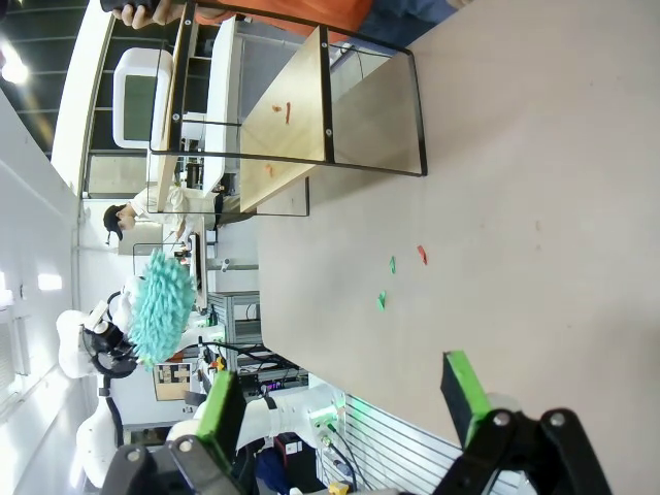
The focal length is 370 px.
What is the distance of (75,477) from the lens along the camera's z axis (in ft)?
10.329

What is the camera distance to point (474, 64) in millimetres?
405

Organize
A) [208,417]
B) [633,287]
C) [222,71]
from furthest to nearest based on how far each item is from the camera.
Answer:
[222,71] > [633,287] > [208,417]

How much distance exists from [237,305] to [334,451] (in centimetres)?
168.2

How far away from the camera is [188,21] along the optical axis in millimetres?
348

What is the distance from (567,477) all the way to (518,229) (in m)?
0.351

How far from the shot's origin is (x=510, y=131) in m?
0.371

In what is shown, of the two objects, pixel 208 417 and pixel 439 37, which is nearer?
pixel 208 417

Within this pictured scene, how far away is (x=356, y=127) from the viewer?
0.658 metres

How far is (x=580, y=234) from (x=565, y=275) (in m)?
0.044

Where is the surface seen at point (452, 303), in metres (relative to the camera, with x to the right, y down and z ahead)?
(0.160, 0.064, 0.467)

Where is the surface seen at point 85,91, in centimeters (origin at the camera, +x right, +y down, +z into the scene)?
(-382.6, -255.3, 449.1)

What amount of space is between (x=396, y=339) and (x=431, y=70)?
414mm

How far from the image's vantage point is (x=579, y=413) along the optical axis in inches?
11.55

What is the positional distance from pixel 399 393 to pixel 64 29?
6.940 meters

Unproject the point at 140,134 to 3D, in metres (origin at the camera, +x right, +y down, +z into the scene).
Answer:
(-0.254, -0.162, 0.436)

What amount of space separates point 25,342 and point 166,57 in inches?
139.52

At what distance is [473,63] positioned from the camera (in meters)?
0.407

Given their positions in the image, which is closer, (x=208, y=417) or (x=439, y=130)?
(x=208, y=417)

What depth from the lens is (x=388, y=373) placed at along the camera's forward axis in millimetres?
592

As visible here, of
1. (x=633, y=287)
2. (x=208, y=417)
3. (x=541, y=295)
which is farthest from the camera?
(x=541, y=295)

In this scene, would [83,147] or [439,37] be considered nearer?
[439,37]

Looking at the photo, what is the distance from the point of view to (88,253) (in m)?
4.904
